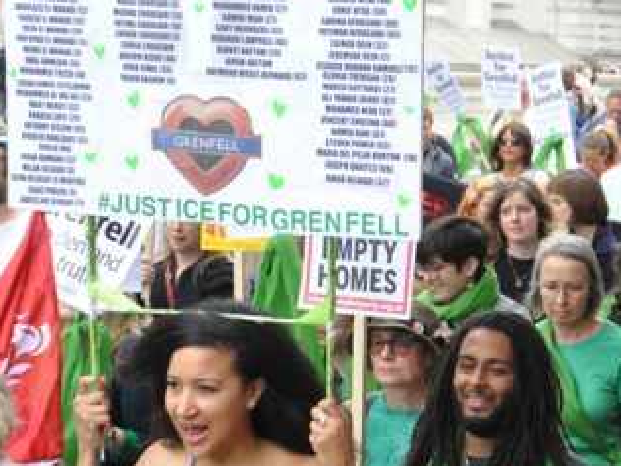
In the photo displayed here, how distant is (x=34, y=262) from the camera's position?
19.1ft

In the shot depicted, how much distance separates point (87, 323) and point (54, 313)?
0.78 m

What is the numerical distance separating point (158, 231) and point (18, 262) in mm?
3287

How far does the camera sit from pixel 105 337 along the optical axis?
5.85 meters

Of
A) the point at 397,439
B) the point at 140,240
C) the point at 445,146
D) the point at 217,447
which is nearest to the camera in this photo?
the point at 217,447

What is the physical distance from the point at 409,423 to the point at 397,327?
261mm

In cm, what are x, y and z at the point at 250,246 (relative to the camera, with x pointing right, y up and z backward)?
(-23, -5, -819)

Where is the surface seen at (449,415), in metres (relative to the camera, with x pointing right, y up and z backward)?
(0.31, -0.41, -4.94)

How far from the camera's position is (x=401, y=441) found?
5.80m

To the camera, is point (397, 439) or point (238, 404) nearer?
point (238, 404)

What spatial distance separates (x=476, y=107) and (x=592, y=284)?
33.6 m

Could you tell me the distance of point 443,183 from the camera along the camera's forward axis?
9.52m

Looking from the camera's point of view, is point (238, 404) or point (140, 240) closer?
point (238, 404)

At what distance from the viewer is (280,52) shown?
4.83 m

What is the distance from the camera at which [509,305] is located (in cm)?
696

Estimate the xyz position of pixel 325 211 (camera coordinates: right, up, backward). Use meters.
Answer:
(0.03, 0.05, -4.84)

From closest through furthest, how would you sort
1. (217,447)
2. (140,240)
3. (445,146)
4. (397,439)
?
(217,447)
(397,439)
(140,240)
(445,146)

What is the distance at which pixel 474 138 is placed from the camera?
1690 cm

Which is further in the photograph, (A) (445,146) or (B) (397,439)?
(A) (445,146)

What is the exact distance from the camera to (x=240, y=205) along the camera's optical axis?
4937mm

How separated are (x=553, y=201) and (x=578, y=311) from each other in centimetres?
298

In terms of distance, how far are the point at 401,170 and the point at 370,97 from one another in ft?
0.57

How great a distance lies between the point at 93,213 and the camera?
5111mm
